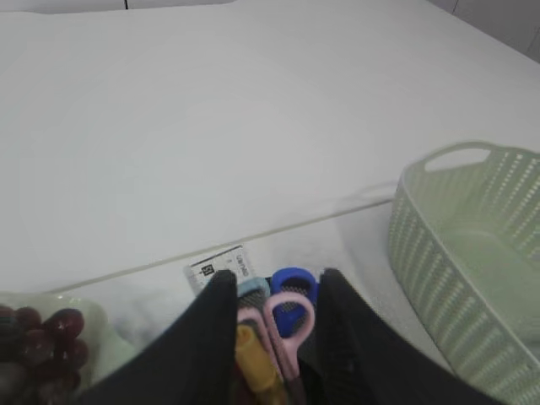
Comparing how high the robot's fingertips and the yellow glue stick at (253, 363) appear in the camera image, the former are higher.
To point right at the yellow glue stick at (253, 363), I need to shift 1 cm left and 7 cm down.
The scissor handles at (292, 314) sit 11 cm from the gripper's fingertips.
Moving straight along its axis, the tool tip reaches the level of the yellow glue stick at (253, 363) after 5 cm.
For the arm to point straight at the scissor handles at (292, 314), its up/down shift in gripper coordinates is 7 cm down.
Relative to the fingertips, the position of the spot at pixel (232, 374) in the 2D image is lower.
